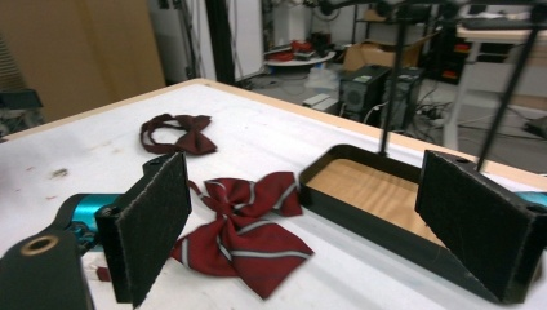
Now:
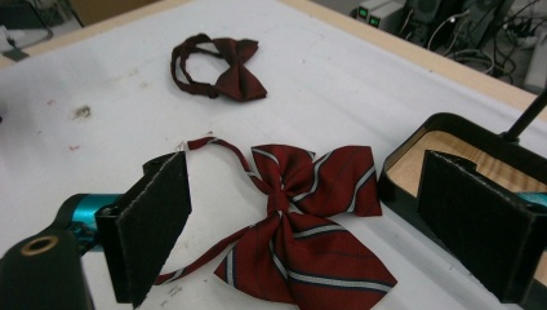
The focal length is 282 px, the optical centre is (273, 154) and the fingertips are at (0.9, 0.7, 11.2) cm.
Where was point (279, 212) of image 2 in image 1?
[224, 216]
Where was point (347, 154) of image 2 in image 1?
[275, 177]
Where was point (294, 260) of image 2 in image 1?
[235, 244]
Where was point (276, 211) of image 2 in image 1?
[222, 215]
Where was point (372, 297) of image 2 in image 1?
[293, 261]
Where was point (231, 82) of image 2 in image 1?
[189, 141]
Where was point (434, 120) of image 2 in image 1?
[335, 151]
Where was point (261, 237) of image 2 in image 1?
[210, 232]
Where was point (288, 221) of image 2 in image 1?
[231, 221]
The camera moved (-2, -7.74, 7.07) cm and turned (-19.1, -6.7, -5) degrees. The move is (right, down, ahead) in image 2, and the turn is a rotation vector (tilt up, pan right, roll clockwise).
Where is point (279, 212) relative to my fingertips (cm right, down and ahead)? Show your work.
In image 1: (224, 216)
Lens distortion: small
Without the rotation = (224, 216) rotated by (19.1, 6.7, 5) degrees = (257, 118)
Shift in y = 118 − 212 = -94 px
Pixels from centre = 118 − 154 = -36 px
Depth = (focal length × move down − pixels from centre × move ahead) ÷ shift = (282 × (-7.74) − (-36) × 7.07) ÷ (-94) = (-2182.68 − (-254.52)) ÷ (-94) = -1928.16 ÷ (-94) = 20.5 cm
Right of the camera = (x − centre x) × depth ÷ focal length = (279 − 273) × 20.5 ÷ 282 = 0.4 cm
Down from the camera = (y − centre y) × depth ÷ focal length = (212 − 154) × 20.5 ÷ 282 = 4.2 cm
From the fingertips = (right, down, depth) − fingertips = (0.4, 4.2, 20.5) − (0.9, 0.7, 11.2) = (-0.5, 3.5, 9.3) cm
Would the fingertips close on that exact spot? no
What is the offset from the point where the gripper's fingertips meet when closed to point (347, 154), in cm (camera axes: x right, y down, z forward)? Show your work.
In image 1: (275, 177)
Lens distortion: small
Without the rotation = (275, 177) rotated by (19.1, 6.7, 5) degrees = (311, 83)
Shift in y = 83 − 154 = -71 px
Pixels from centre = 83 − 154 = -71 px
Depth = (focal length × move down − pixels from centre × move ahead) ÷ shift = (282 × (-7.74) − (-71) × 7.07) ÷ (-71) = (-2182.68 − (-501.97)) ÷ (-71) = -1680.71 ÷ (-71) = 23.7 cm
Right of the camera = (x − centre x) × depth ÷ focal length = (347 − 273) × 23.7 ÷ 282 = 6.2 cm
Down from the camera = (y − centre y) × depth ÷ focal length = (154 − 154) × 23.7 ÷ 282 = 0.0 cm
From the fingertips = (right, down, depth) − fingertips = (6.2, 0.0, 23.7) − (0.9, 0.7, 11.2) = (5.3, -0.7, 12.5) cm
Would the fingertips close on that exact spot? no
